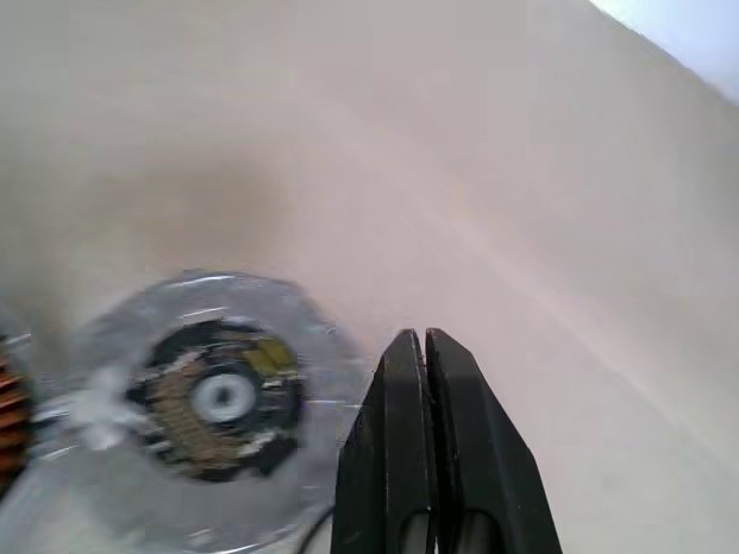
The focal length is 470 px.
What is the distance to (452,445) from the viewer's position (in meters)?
0.068

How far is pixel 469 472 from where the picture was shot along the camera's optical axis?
0.210 feet

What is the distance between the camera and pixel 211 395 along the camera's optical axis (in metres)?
0.132

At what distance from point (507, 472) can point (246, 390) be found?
0.293 feet

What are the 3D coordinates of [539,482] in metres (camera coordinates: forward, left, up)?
(0.065, -0.024, -0.029)

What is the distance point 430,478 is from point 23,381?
123 millimetres

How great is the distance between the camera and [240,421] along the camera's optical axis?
13.1 centimetres

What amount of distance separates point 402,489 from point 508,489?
15 millimetres

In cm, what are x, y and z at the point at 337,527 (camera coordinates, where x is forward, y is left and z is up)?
(6.0, 0.4, -3.2)

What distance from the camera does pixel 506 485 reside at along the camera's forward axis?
0.063 m

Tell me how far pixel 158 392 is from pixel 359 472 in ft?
0.276

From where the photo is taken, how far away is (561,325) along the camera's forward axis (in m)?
0.242

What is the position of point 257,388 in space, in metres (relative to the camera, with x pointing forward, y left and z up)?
(0.137, 0.033, -0.033)

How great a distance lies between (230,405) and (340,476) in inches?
2.97

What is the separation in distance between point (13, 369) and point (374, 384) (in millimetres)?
117

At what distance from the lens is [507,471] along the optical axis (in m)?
0.065

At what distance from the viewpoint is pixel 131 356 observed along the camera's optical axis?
0.130 m

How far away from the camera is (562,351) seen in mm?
232
